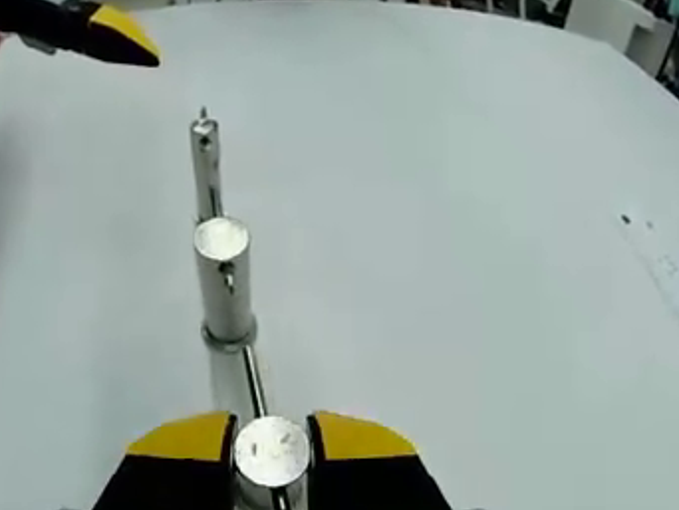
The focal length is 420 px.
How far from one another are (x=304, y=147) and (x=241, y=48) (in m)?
0.184

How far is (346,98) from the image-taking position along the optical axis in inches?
13.29

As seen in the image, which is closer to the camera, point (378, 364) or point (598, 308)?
point (378, 364)

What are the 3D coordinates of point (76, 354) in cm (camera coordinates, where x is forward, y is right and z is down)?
(16.1, -11.8, 4.8)

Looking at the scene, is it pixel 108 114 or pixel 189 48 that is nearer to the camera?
pixel 108 114

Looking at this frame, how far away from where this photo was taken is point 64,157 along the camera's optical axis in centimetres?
24.2

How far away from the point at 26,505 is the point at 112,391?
2.63 inches

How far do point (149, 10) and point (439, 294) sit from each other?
51.1 cm

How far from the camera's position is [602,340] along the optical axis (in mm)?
216

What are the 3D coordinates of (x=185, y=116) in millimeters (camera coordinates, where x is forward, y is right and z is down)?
(292, -115, -107)

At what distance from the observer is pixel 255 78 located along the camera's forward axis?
13.43 inches

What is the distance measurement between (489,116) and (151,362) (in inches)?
13.56

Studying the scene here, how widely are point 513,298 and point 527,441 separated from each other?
0.082 meters

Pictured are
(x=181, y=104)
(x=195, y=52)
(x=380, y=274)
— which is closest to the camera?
(x=380, y=274)

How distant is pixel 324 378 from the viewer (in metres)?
0.180

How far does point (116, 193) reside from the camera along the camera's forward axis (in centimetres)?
22.9

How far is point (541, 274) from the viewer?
9.49 inches

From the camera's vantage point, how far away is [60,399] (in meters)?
0.146

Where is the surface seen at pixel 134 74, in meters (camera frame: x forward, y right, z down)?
(0.329, -0.185, -0.169)

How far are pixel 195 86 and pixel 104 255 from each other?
192mm

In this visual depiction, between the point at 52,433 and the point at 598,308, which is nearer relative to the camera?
the point at 52,433

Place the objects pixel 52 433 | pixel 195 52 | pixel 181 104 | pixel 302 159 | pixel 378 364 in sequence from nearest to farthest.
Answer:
pixel 52 433 → pixel 378 364 → pixel 302 159 → pixel 181 104 → pixel 195 52

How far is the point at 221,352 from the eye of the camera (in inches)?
7.03
